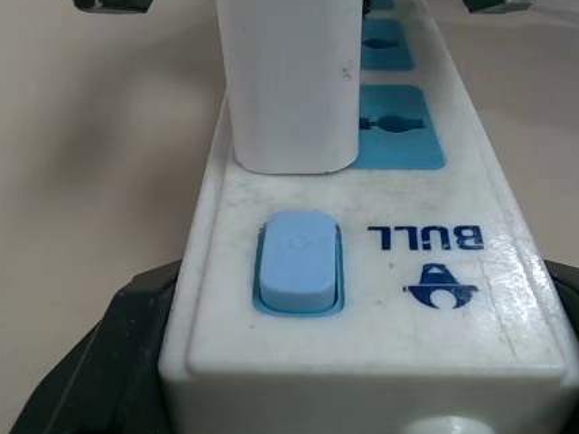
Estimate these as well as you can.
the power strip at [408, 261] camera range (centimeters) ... 8
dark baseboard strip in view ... N
